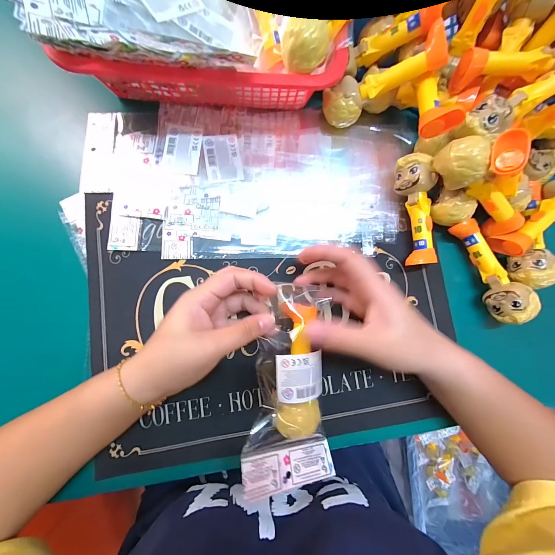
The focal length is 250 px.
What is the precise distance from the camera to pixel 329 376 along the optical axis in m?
0.273

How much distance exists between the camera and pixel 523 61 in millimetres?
253

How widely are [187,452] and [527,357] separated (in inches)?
33.44

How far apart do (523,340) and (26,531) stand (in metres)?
1.045

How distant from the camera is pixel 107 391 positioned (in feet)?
0.673

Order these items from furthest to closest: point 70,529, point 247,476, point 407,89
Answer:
point 70,529, point 407,89, point 247,476

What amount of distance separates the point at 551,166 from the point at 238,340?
0.392 m

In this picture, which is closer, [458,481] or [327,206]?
[327,206]

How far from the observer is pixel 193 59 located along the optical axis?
8.85 inches

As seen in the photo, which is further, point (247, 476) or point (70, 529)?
point (70, 529)

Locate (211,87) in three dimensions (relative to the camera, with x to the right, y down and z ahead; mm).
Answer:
(-69, -197, 264)

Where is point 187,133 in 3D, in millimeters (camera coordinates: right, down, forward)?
(-103, -164, 290)

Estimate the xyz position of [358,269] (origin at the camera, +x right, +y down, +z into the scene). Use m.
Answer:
(0.069, -0.007, 0.217)

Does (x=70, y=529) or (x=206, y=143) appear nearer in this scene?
(x=206, y=143)

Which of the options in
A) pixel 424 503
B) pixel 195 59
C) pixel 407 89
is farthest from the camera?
pixel 424 503

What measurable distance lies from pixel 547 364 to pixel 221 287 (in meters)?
0.843

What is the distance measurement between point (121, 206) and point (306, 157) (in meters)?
0.215

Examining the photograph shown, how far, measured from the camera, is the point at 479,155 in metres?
0.231

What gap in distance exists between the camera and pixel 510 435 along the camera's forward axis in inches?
9.66

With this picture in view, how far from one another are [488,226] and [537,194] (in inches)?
3.00

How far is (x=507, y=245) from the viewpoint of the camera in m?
0.285

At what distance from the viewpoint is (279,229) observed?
0.944 ft

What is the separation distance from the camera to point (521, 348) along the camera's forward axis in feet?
2.212
